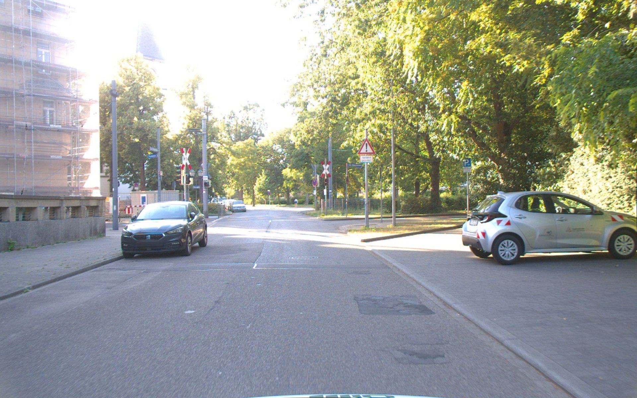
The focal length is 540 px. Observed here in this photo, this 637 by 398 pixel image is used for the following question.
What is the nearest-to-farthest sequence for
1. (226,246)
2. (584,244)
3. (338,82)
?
1. (584,244)
2. (226,246)
3. (338,82)

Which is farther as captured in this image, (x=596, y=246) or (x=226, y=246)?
(x=226, y=246)

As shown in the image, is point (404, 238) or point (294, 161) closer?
point (404, 238)

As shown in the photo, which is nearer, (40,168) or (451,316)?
(451,316)

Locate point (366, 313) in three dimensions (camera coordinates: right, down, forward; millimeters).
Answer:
(572, 1506, 7210)

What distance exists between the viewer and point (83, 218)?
1943 cm

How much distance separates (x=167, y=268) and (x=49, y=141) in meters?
29.9

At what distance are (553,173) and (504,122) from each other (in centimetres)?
648

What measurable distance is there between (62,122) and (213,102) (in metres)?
27.0

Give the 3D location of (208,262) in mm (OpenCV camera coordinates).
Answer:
(-2782, 1531, 12882)

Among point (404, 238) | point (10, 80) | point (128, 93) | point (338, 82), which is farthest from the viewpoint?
point (128, 93)

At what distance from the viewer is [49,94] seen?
122ft

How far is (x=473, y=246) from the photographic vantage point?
42.1 ft

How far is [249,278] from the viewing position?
1027 centimetres

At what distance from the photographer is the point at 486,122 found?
952 inches

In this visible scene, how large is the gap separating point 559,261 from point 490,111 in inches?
529

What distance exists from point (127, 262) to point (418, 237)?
10.4m

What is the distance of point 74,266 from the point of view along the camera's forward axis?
1228 cm

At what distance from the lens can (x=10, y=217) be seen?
1516 cm

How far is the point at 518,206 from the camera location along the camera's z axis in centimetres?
1159

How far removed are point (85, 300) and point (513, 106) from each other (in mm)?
19633

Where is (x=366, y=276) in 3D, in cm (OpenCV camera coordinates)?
(86, 153, 1067)

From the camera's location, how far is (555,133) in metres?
18.6
